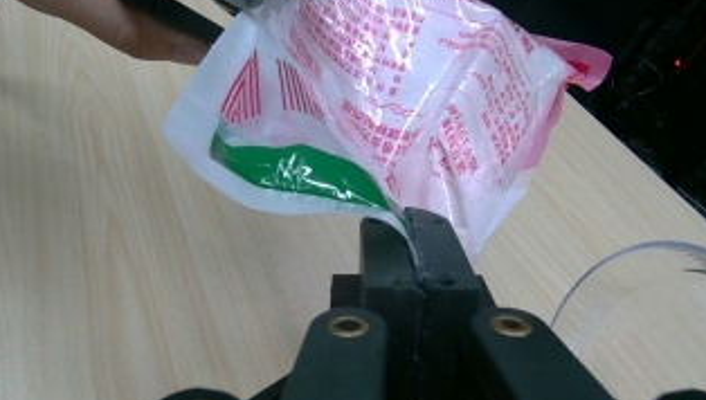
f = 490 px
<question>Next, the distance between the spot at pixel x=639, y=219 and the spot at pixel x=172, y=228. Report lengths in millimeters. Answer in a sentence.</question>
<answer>distance from the spot at pixel x=639, y=219 to the spot at pixel x=172, y=228 is roughly 415 mm</answer>
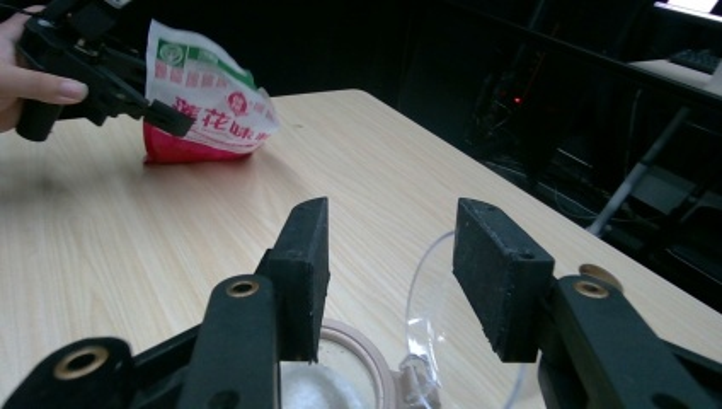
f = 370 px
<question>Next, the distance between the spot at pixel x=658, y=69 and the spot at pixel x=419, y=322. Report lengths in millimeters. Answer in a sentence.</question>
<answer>distance from the spot at pixel x=658, y=69 to the spot at pixel x=419, y=322 is roughly 1243 mm</answer>
